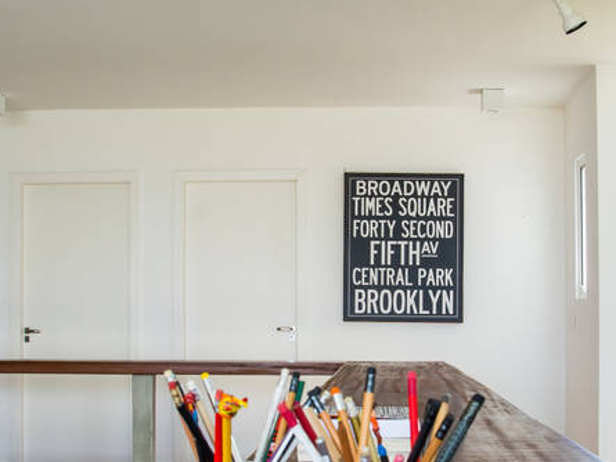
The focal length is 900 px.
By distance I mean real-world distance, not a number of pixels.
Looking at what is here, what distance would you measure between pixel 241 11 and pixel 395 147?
188 cm

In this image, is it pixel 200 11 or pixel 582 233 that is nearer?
pixel 200 11

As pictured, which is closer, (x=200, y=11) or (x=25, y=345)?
(x=200, y=11)

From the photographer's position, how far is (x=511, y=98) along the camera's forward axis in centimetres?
526

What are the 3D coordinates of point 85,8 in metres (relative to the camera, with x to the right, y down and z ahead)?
(-0.92, -0.92, 3.87)

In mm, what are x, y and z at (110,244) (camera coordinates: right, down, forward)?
(-1227, 91, 5672)

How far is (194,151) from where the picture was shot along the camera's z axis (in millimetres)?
5660

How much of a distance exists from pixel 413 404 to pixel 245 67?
4.06 m

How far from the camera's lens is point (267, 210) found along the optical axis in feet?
18.3

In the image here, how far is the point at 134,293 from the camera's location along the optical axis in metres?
5.59

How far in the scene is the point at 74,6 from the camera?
3.84 metres

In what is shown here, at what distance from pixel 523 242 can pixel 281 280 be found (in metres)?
1.49

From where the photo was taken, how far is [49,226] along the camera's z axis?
18.8ft

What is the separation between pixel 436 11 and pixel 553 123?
1.89m

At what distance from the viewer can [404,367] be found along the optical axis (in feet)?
10.6

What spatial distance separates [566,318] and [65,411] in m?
3.09

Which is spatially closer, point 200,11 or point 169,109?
point 200,11

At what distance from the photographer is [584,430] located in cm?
474

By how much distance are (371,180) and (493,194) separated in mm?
739

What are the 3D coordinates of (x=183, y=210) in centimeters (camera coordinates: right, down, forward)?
(-76, -12, 562)

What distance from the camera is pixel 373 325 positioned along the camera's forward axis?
539 cm
